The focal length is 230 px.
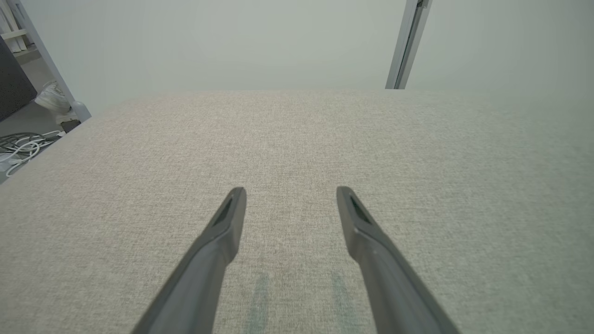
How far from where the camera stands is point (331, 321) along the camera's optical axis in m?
0.130

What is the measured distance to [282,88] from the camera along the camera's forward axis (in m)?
0.673

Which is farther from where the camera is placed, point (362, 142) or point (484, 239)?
point (362, 142)

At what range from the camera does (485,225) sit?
171 mm

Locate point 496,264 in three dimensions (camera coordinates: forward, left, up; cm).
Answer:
(14.9, -13.6, -6.0)

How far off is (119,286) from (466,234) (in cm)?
24.4

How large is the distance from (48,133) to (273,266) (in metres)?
1.338

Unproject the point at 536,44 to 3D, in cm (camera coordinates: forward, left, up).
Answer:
(59.6, -67.4, 37.1)

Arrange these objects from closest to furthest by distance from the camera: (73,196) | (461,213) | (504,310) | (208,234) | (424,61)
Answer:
(208,234), (504,310), (461,213), (73,196), (424,61)

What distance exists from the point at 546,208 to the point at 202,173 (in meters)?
0.303

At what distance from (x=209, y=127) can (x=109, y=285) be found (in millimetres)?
194

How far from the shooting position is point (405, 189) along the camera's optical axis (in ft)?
0.649

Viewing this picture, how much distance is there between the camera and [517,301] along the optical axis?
13.3 cm

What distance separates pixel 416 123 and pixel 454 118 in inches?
2.38

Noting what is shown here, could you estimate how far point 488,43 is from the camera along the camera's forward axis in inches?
23.89

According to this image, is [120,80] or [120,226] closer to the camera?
[120,226]

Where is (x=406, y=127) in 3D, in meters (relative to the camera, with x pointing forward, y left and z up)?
(0.278, -0.134, 0.060)

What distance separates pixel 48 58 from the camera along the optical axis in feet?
1.949

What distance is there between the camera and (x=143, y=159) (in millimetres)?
238

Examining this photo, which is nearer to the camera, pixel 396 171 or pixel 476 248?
pixel 476 248

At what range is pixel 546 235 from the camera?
163 millimetres

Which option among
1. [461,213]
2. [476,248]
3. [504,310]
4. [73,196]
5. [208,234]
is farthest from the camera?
[73,196]

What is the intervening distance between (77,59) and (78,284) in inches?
30.57
